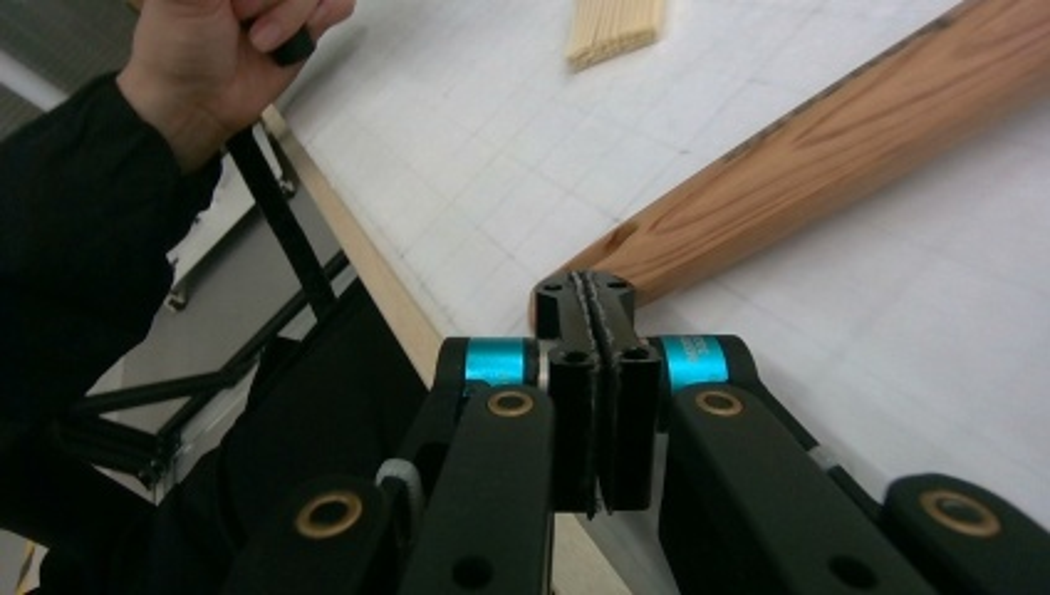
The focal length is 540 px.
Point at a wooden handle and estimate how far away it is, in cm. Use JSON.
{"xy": [967, 68], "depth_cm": 8.9}
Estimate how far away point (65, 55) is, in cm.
197.9
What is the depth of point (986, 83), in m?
0.088
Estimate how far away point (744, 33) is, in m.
0.141
